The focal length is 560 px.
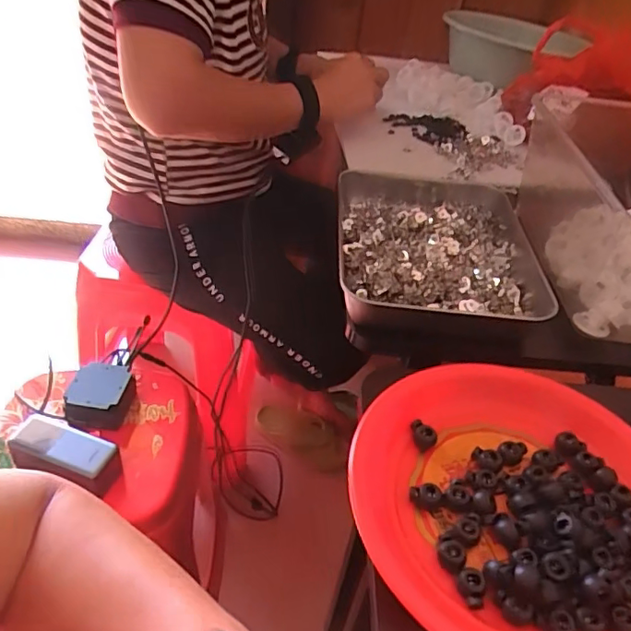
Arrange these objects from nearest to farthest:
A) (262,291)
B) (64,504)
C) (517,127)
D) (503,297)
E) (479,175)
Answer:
(64,504) < (503,297) < (479,175) < (517,127) < (262,291)

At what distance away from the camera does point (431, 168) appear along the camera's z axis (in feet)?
2.613

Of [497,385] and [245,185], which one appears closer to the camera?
[497,385]

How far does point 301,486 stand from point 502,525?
0.843 meters

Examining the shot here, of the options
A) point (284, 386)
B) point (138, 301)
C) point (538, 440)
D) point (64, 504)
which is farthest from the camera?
point (284, 386)

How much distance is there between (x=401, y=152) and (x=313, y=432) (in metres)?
0.724

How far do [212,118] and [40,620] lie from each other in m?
0.569

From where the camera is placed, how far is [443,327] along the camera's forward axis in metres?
0.494

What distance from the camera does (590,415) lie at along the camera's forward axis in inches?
16.95

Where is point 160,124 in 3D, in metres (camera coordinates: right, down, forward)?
(-0.204, -0.253, 0.739)

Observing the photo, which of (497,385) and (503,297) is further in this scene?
(503,297)

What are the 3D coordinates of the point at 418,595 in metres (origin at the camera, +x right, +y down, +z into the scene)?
(0.059, 0.162, 0.323)

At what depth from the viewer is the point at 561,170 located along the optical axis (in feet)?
2.685

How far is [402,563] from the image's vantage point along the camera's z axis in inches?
13.39

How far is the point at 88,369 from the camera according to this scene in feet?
2.608

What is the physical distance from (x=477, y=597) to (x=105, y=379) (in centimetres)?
60.6

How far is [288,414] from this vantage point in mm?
1346

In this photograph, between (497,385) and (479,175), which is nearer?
(497,385)

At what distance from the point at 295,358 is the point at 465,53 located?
2.048 feet

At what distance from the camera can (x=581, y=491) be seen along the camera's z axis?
0.386 meters

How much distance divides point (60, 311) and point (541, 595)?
5.413 ft

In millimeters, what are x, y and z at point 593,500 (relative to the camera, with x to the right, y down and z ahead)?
(190, 127, 382)

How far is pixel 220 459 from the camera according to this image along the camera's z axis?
3.545 ft
